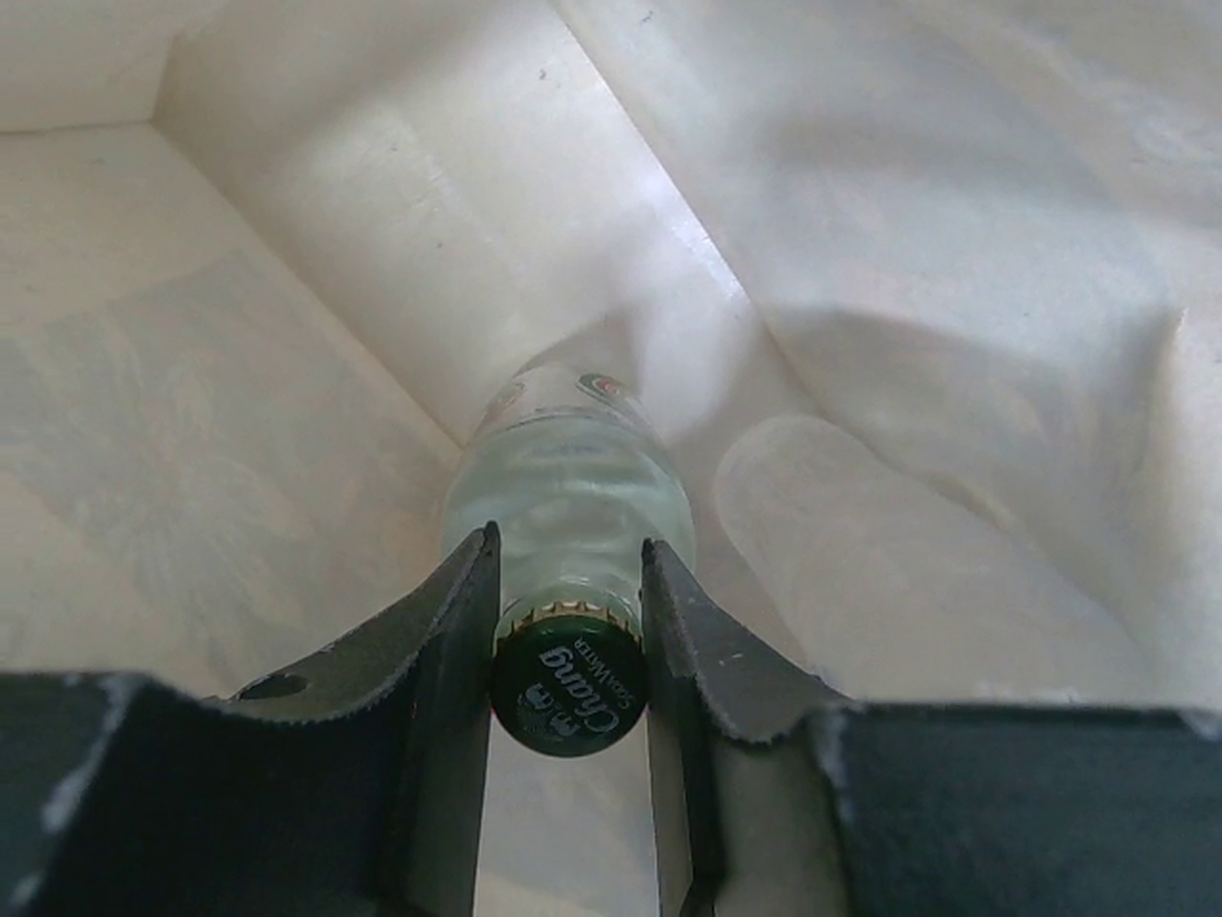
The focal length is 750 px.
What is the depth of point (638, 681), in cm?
12.1
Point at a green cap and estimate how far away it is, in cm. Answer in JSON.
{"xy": [569, 679], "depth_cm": 11.9}
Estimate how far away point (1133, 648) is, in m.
0.155
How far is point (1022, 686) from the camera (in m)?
0.153
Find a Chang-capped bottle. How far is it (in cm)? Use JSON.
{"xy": [566, 467], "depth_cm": 16.3}
